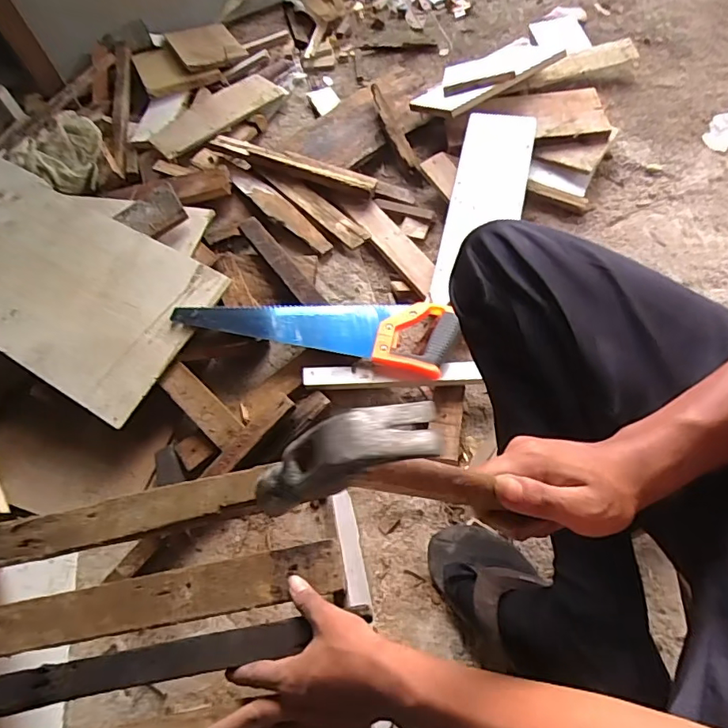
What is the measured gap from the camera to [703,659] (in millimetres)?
303

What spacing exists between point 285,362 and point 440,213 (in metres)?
0.390

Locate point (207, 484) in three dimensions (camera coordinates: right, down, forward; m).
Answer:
(-0.162, 0.125, 0.526)

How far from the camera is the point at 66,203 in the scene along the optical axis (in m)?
0.855

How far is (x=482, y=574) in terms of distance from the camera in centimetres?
57.9

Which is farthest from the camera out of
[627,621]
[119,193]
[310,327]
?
[119,193]

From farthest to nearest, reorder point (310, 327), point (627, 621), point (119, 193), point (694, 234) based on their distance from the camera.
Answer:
1. point (119, 193)
2. point (694, 234)
3. point (310, 327)
4. point (627, 621)

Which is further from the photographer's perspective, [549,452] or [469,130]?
[469,130]

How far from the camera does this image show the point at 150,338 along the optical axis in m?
0.755

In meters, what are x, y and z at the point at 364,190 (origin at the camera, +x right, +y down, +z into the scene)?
(0.001, -0.314, 0.915)

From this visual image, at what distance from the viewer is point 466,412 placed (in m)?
0.741

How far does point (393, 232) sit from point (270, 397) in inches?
14.53

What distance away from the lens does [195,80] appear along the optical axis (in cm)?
110.9

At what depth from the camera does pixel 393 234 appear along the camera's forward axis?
2.879 feet

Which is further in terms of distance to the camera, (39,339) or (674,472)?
(39,339)

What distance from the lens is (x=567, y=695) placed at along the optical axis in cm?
28.7

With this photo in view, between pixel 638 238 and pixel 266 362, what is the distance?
0.650 metres

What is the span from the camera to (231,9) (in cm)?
124.6

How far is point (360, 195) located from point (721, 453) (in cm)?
73.0

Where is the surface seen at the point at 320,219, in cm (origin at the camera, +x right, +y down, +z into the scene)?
(-7.7, -25.3, 88.7)

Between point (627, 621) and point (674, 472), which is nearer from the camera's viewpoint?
point (674, 472)

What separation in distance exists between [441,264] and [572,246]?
0.331 metres

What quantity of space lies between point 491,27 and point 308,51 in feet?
1.411
